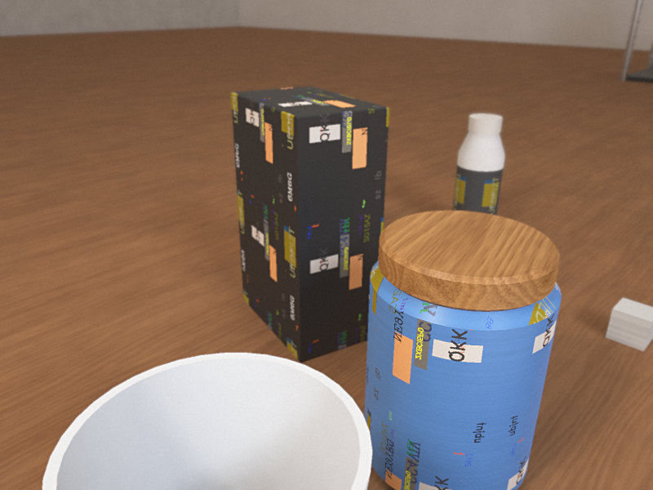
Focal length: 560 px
Tell me how far into the scene point 466,334 sits, measured from the camera.
A) 216mm B) 358mm
Answer: A)
Tell me how far into the scene the block @ 631,324 sits, measured from the camera.
A) 556mm B) 379mm
Answer: B)
Tell me how far into the scene the bottle @ 480,166 sits, measured from the camera.
A) 524mm B) 1730mm C) 952mm
Answer: A)
Tell me how far into the scene the box @ 309,211 sits, measured from the camera.
A) 324mm B) 182mm
Answer: A)
Tell me how far into the scene point 66,260 sits, measured from the camera.
A) 705mm B) 502mm
Answer: B)
Tell me how far into the scene the jar @ 458,349 sits, measured from the camera.
A) 117mm B) 220mm C) 412mm D) 62mm
Answer: B)
How far back from the lens is point 200,398?
A) 179mm B) 778mm C) 373mm
Answer: A)
what depth is point 548,235 at
A) 1071mm B) 561mm
Answer: B)
